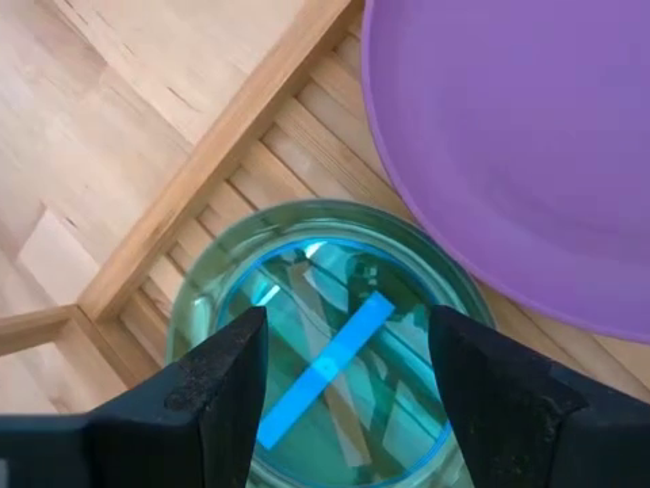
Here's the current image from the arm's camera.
| range the surface at column 355, row 60 to the translucent green plate @ column 197, row 277 (centimetres) | 12.5 |
| range the surface at column 232, row 342 to the surface at column 320, row 201 (centimetres) | 11.6 |
| range the surface at column 595, row 252 to the surface at column 347, row 342 (centimetres) | 10.2 |
| range the surface at column 260, row 355 to the surface at column 428, row 105 (centimetres) | 12.0 |
| camera proximity the surface at column 347, row 342 vs the surface at column 232, row 342 | surface at column 232, row 342 |
| the translucent green plate @ column 197, row 277 depth (from camera) (centimetres) | 21.2 |
| depth separation the surface at column 595, row 252 to the surface at column 355, row 60 (centimetres) | 3.9 |
| camera depth of the surface at column 428, row 105 (centimetres) | 16.7 |
